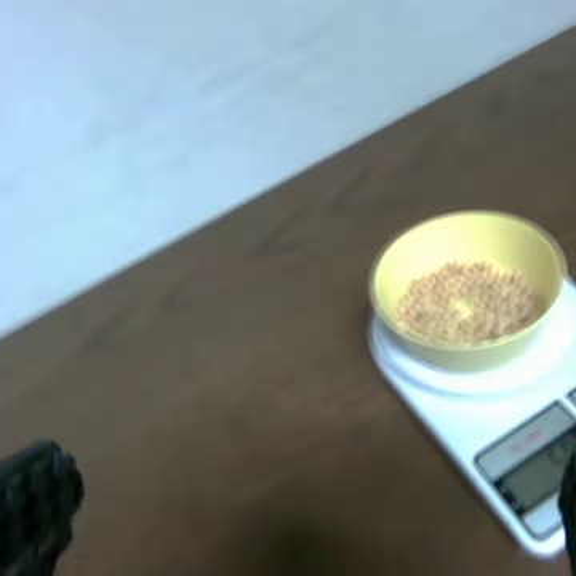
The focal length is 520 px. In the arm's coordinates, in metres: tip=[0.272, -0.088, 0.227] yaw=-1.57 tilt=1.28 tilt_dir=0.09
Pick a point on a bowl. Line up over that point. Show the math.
Bowl: pixel (496, 239)
Going straight down, the gripper lands: below the picture
Gap right in the picture ~ 0.082 m
Gap up in the picture ~ 0.253 m
Picture right, in the arm's axes = (cos(yaw), sin(yaw)) = (cos(-1.57), sin(-1.57)) = (0.001, -1.000)
Picture up, in the arm's axes = (-sin(yaw), cos(yaw)) = (1.000, 0.001)
Move = gap right * picture right + gap up * picture up = 0.082 * (0.001, -1.000) + 0.253 * (1.000, 0.001) = (0.253, -0.082) m
Target = tip + move = (0.272, -0.088) + (0.253, -0.082) = (0.525, -0.170) m
Length of the move = sqrt(0.253**2 + (-0.082)**2) = 0.266 m
Lined up before moving (within 0.02 m)? 0.266 >= 0.02, so no
